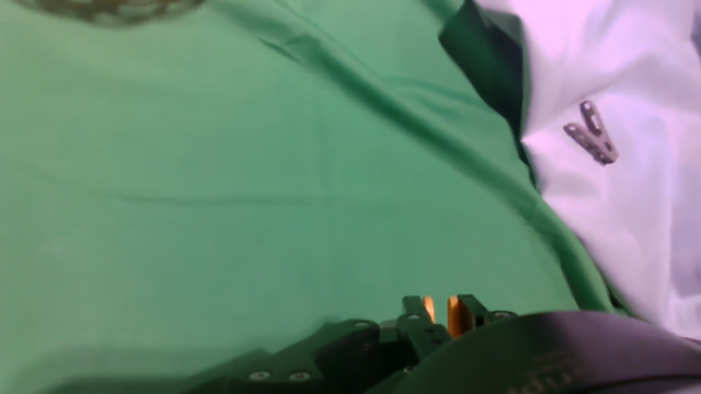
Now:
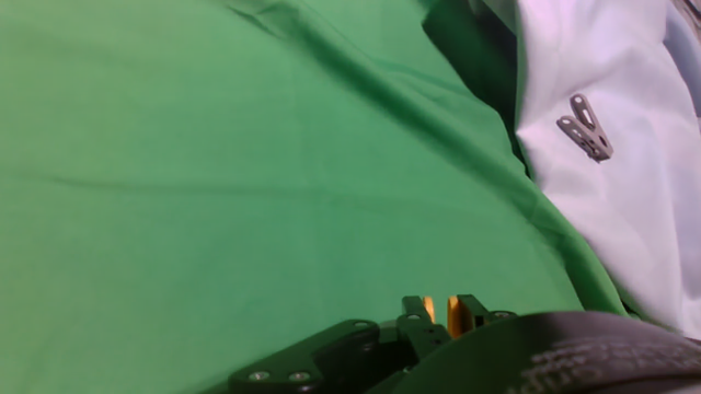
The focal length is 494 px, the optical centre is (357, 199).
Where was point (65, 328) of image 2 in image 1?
[128, 315]
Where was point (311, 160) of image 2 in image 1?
[326, 173]
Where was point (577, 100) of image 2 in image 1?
[586, 106]
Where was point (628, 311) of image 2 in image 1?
[615, 306]
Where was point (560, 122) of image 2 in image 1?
[567, 128]
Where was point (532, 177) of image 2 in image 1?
[535, 180]
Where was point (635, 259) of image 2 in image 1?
[627, 259]
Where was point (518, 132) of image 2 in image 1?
[523, 140]
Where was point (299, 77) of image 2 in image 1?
[318, 98]
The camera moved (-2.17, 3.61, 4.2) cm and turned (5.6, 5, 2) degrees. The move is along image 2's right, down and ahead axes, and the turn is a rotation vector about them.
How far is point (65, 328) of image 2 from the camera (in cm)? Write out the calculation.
Same point in image 1: (128, 315)
Lens distortion: small
Without the rotation = (128, 315) rotated by (-5.6, -5, -2) degrees = (71, 384)
Disparity in y = 384 - 328 = 56 px
Pixels from centre = 384 - 199 = 185 px
Depth = (focal length × move down - pixels from centre × move ahead) / disparity = (494 × 3.61 - 185 × 4.2) / 56 = (1783.34 - 777) / 56 = 1006.34 / 56 = 18.0 cm
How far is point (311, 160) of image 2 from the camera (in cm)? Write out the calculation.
Same point in image 1: (326, 173)
Lens distortion: small
Without the rotation = (326, 173) rotated by (-5.6, -5, -2) degrees = (282, 223)
Disparity in y = 223 - 160 = 63 px
Pixels from centre = 223 - 199 = 24 px
Depth = (focal length × move down - pixels from centre × move ahead) / disparity = (494 × 3.61 - 24 × 4.2) / 63 = (1783.34 - 100.8) / 63 = 1682.54 / 63 = 26.7 cm
